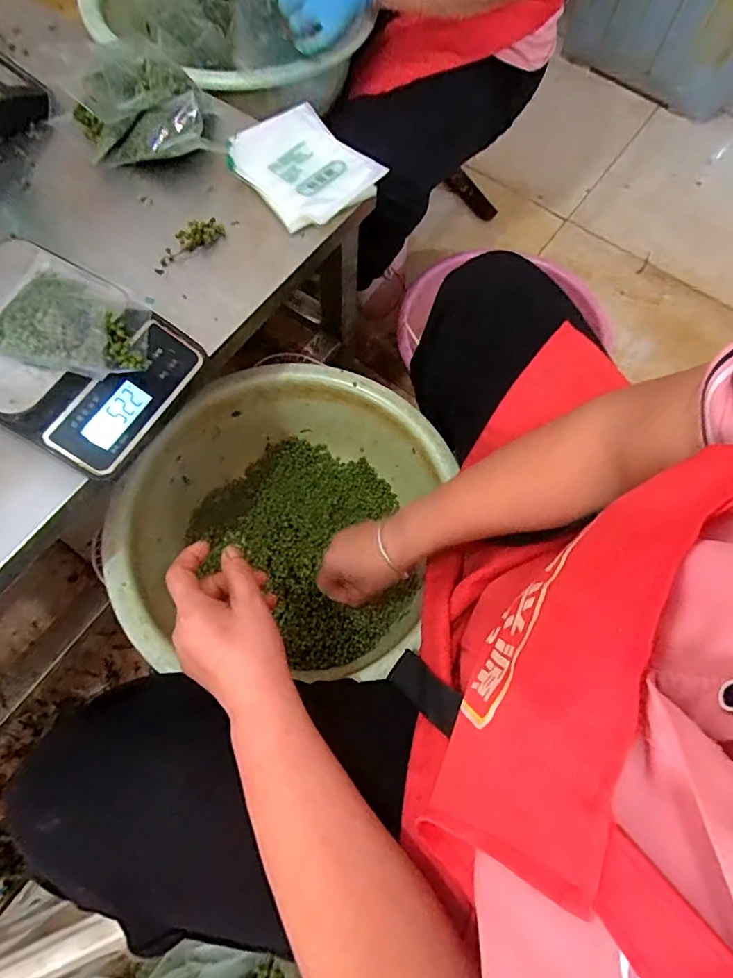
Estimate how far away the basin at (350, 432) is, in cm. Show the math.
Opposite edges: (129, 470), (458, 470)
Physical size ≈ 39.2 cm
Apparent size = 458 − 129 = 329 px
Focal length ≈ 510 px
Depth = focal length × physical size / apparent size = 510 × 39.2 / 329 = 60.8 cm
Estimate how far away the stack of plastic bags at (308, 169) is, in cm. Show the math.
Opposite edges: (266, 119), (346, 209)
Physical size ≈ 13.2 cm
Apparent size = √((346 − 266)² + (209 − 119)²) = 120 px
Depth = focal length × physical size / apparent size = 510 × 13.2 / 120 = 56.1 cm
